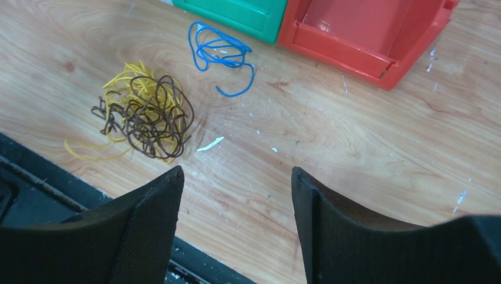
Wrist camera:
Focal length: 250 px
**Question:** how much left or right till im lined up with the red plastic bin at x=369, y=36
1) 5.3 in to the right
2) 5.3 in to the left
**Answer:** 1

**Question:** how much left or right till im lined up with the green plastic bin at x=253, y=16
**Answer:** 0.4 in to the right

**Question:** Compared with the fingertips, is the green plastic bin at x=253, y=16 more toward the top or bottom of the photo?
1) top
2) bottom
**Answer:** 1

